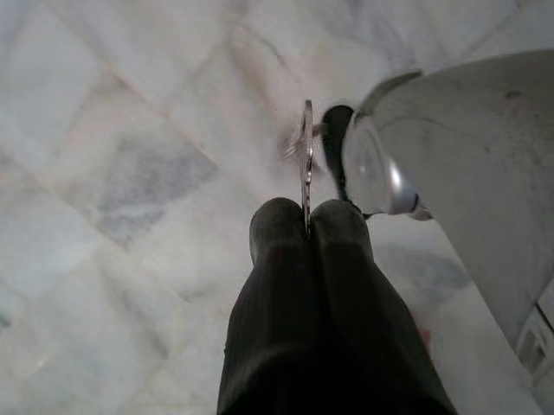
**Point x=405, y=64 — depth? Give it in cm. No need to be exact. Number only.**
56

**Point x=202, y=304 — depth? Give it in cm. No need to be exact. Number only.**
68

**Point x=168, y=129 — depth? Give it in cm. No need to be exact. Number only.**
61

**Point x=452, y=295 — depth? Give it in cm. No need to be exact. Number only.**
64

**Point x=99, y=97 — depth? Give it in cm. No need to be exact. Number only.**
60

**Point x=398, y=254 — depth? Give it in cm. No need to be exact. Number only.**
63

